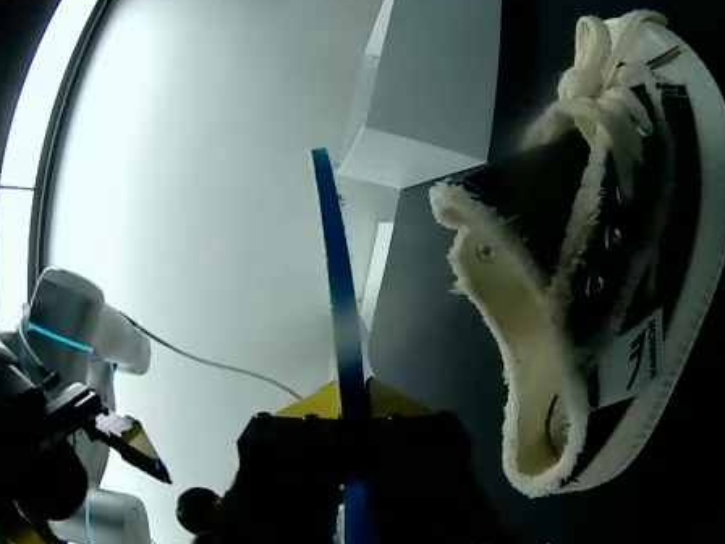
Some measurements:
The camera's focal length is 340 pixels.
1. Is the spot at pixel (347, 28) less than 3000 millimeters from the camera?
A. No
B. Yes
B
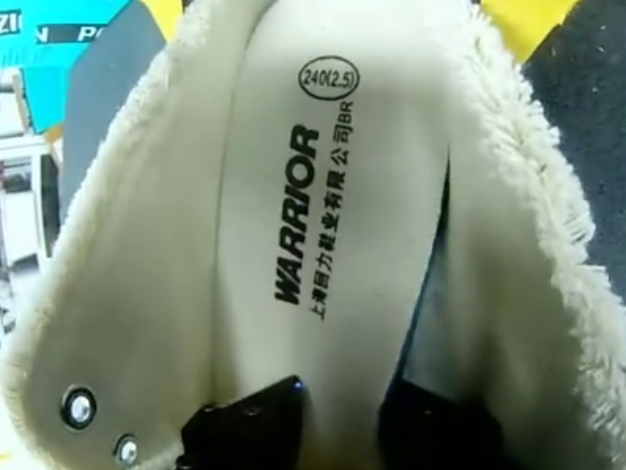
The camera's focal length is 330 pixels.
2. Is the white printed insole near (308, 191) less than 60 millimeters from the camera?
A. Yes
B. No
B
